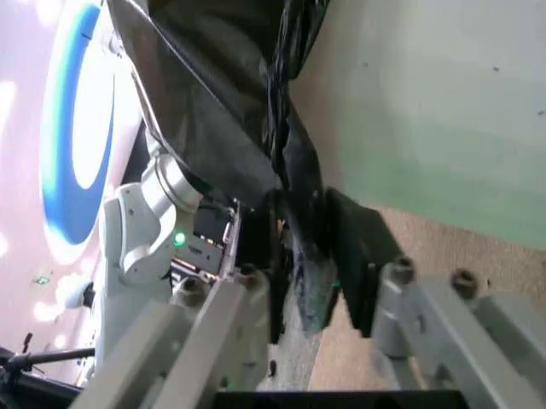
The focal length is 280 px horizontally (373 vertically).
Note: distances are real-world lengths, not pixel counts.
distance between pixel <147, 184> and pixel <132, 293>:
12 centimeters.
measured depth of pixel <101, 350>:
37 centimeters.
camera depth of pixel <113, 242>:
34 centimeters.
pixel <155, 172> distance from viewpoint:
35 centimeters.
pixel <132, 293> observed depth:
37 centimeters.
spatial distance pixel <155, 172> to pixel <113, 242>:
8 centimeters.
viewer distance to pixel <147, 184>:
35 centimeters.
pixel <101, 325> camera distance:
37 centimeters.
